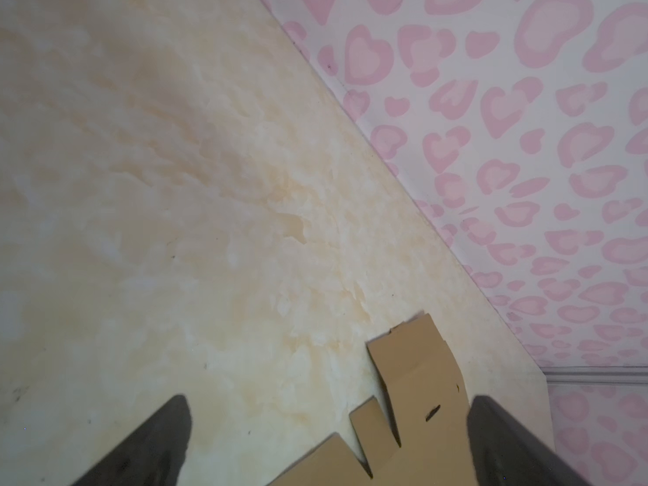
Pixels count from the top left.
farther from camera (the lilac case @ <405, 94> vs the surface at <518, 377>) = not found
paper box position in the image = <414, 391>
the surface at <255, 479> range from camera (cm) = 22.4
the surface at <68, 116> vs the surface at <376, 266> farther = surface at <376, 266>
